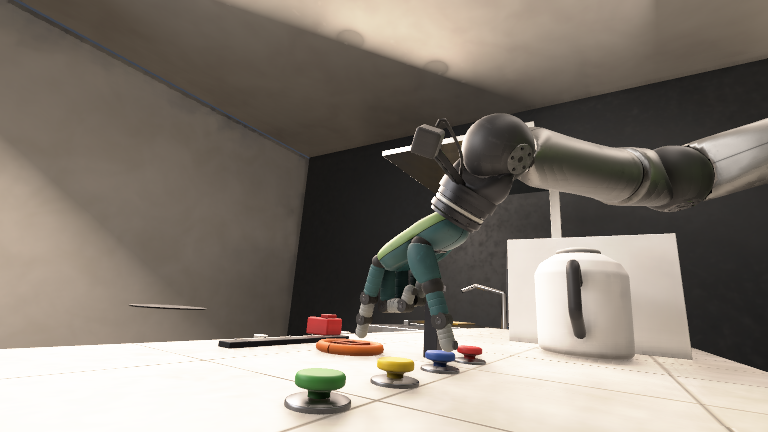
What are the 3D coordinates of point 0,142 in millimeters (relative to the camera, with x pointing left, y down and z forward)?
(2353, -451, 2193)

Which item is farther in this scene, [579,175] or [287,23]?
[287,23]

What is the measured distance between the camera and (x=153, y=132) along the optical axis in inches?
116.29

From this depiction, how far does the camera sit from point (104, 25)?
240.2cm

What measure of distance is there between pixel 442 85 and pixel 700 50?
5.371 feet

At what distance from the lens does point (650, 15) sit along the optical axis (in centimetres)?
203.5

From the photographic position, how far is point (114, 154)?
2704 millimetres

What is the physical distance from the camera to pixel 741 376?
63.0 cm

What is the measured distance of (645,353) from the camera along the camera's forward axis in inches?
36.75

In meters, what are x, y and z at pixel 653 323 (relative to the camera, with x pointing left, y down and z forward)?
(-0.708, 0.283, 0.940)

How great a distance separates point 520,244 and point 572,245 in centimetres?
15.0

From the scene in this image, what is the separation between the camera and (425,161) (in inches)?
84.87

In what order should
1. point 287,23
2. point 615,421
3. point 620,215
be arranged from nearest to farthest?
point 615,421 < point 287,23 < point 620,215

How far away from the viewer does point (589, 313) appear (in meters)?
0.737

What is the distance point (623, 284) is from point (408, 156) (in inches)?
58.19

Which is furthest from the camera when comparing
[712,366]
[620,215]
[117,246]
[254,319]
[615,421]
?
[254,319]

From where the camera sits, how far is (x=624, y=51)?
231.8 cm

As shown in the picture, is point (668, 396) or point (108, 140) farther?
point (108, 140)

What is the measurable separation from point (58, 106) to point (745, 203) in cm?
448.7

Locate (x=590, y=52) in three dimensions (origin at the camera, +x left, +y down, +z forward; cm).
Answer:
(-135.5, -107.3, 234.7)

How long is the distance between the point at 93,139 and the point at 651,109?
158.97 inches

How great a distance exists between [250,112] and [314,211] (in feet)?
4.130

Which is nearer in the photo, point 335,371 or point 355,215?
point 335,371
